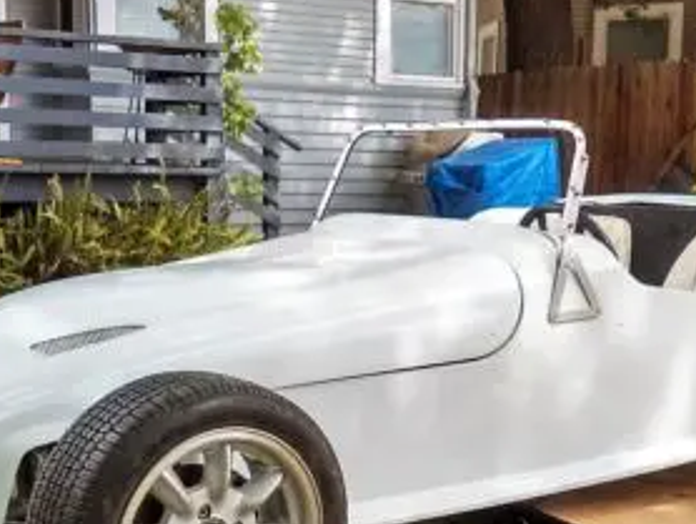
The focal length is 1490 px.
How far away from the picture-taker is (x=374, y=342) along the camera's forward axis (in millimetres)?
3973

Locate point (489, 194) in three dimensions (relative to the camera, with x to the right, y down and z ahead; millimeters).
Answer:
(1246, -589, 13156)

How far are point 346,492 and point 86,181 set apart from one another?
695 centimetres

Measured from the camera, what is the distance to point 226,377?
133 inches

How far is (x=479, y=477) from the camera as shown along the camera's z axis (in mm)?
4197

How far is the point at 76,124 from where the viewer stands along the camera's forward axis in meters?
10.6

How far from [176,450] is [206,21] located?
8.98 metres

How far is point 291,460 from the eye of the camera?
11.0 feet

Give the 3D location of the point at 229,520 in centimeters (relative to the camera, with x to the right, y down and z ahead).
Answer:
(-27, 58, 334)

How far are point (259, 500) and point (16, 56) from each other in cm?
771

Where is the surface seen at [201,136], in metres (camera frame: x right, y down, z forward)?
(-1.11, -0.94, 11.42)

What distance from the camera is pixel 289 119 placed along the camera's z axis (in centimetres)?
1428

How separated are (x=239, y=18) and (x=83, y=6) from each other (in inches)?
66.7

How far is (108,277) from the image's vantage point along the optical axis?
14.3ft

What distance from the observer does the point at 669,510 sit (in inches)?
193

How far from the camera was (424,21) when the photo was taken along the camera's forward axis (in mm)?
15370

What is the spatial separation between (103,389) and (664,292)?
1.96 meters

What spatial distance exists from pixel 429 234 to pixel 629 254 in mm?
1145
